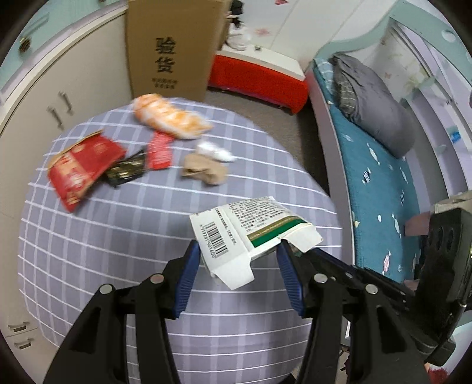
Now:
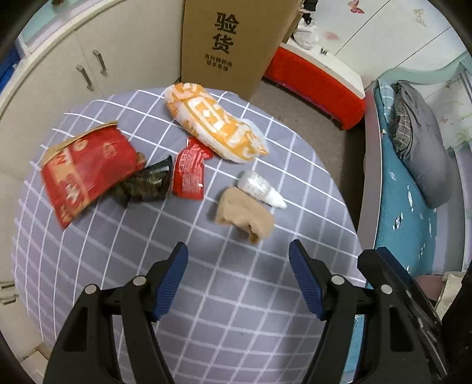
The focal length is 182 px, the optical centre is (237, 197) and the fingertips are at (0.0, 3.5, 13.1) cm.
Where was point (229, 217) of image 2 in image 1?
[189, 167]
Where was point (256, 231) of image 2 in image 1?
[211, 173]
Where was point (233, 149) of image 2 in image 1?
[185, 129]
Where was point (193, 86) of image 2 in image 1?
[150, 95]
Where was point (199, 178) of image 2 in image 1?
[166, 152]
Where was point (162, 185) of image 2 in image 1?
[141, 165]
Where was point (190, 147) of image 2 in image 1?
[156, 138]
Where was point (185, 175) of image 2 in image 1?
[156, 153]
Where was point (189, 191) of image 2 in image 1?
[160, 163]
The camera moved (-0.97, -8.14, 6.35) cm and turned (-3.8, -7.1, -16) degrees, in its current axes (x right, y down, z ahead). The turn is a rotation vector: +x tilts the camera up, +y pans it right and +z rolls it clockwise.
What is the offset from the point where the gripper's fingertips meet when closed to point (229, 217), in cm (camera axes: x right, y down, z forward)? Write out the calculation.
In image 1: (189, 167)
Lens distortion: small
With the camera's turn undone = (189, 167) rotated by (3.8, 7.1, 16) degrees = (223, 146)
Parallax in y = 146 − 217 = -71 px
Pixels from centre = 146 − 197 = -51 px
Depth = (focal length × move down − pixels from centre × move ahead) ÷ parallax = (182 × (-8.14) − (-51) × 6.35) ÷ (-71) = (-1481.48 − (-323.85)) ÷ (-71) = -1157.63 ÷ (-71) = 16.3 cm
Right of the camera = (x − centre x) × depth ÷ focal length = (229 − 237) × 16.3 ÷ 182 = -0.7 cm
Down from the camera = (y − centre y) × depth ÷ focal length = (217 − 197) × 16.3 ÷ 182 = 1.8 cm
Offset = (right, down, depth) − fingertips = (-0.7, 1.8, 16.3) − (0.0, 3.5, 13.1) = (-0.7, -1.7, 3.2) cm
If I closed now, would that point be between the fingertips? no
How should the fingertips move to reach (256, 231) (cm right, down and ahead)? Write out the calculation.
In image 1: (211, 173)
Lens distortion: small
With the camera's turn undone = (211, 173) rotated by (3.8, 7.1, 16) degrees = (243, 158)
Parallax in y = 158 − 231 = -73 px
Pixels from centre = 158 − 197 = -39 px
Depth = (focal length × move down − pixels from centre × move ahead) ÷ parallax = (182 × (-8.14) − (-39) × 6.35) ÷ (-73) = (-1481.48 − (-247.65)) ÷ (-73) = -1233.83 ÷ (-73) = 16.9 cm
Right of the camera = (x − centre x) × depth ÷ focal length = (256 − 237) × 16.9 ÷ 182 = 1.8 cm
Down from the camera = (y − centre y) × depth ÷ focal length = (231 − 197) × 16.9 ÷ 182 = 3.2 cm
Offset = (right, down, depth) − fingertips = (1.8, 3.2, 16.9) − (0.0, 3.5, 13.1) = (1.8, -0.3, 3.8) cm
If I closed now, would that point be between the fingertips? no
